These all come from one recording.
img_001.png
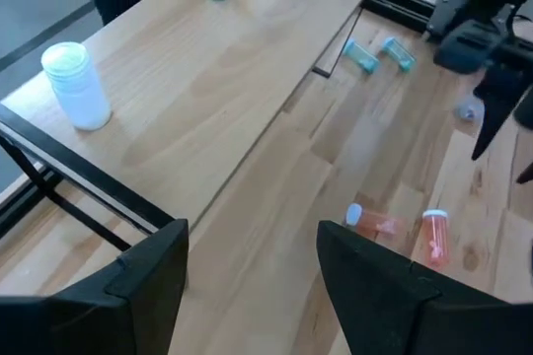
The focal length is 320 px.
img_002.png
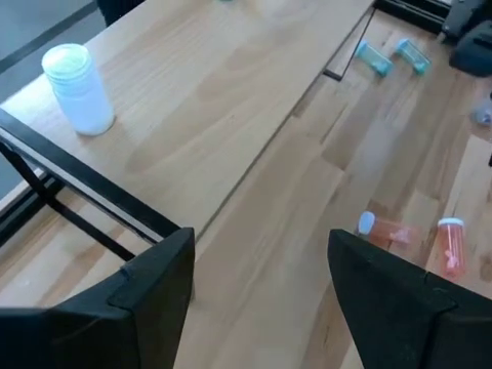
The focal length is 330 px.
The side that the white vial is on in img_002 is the left.
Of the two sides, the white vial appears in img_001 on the left.
